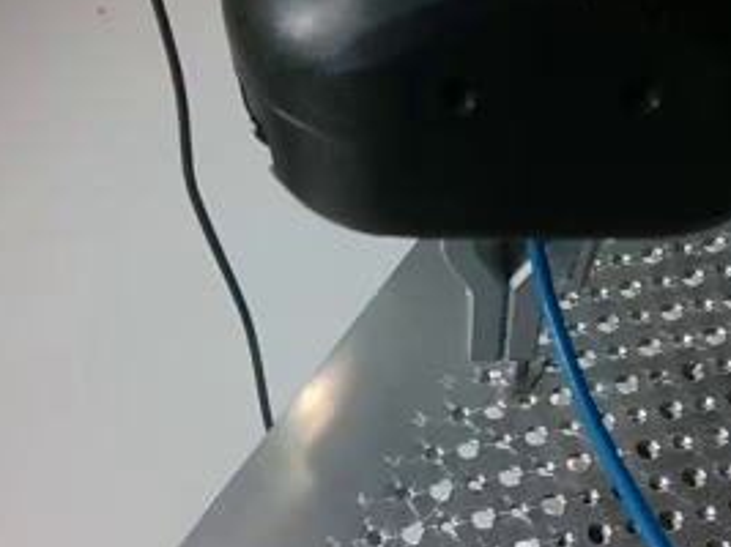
Q: Checking: how far is the point at (x=590, y=296) from my camera right now? Measure in inches. Leave out the unit.
A: 14.1
Q: what is distance of the point at (x=631, y=414) to the camera
Measure in inches. Leave out the unit.
A: 13.2
Q: How far off is the point at (x=439, y=438) from whoever took this picture? Measure in inches. Leave out the unit.
A: 13.2
Q: What is the depth value of the point at (x=327, y=414)? Measure in inches. Leave out the unit.
A: 13.6
Q: Measure the straight-line distance from the point at (x=461, y=392) to the point at (x=590, y=296). Measure in inches. Leave out the unit.
A: 2.8
